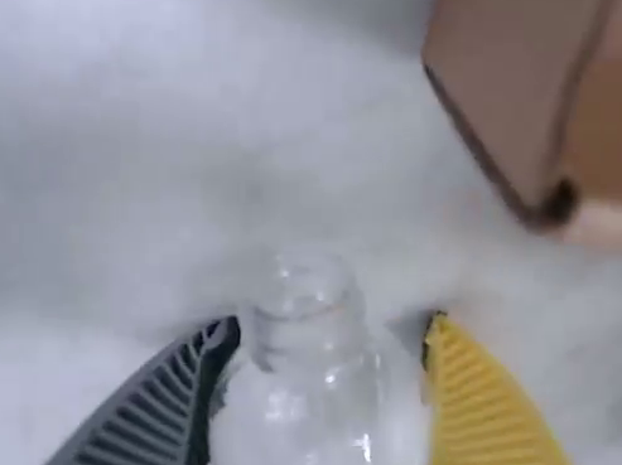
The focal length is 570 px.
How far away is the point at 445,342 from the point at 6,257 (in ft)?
0.296

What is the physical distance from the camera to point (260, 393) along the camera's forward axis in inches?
4.25

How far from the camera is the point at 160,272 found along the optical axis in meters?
0.116

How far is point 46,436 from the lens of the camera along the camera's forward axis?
5.53 inches

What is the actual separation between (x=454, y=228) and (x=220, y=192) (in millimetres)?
48

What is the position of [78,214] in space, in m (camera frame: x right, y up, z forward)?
(-0.045, 0.003, 0.111)

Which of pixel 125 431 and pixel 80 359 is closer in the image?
pixel 125 431

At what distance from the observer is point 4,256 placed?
11.6 centimetres

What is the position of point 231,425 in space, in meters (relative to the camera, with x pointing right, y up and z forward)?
(-0.015, -0.036, 0.105)

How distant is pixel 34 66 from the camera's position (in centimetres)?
9.8

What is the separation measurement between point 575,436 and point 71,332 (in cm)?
13.0

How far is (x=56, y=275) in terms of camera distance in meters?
0.118

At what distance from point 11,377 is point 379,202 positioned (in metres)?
0.094

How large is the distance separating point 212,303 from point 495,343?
6.6 centimetres

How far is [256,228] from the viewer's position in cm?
11.4

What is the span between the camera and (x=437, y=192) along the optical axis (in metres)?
0.113

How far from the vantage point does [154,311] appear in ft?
0.398

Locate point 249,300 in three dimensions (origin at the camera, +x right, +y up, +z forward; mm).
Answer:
(-13, -14, 116)
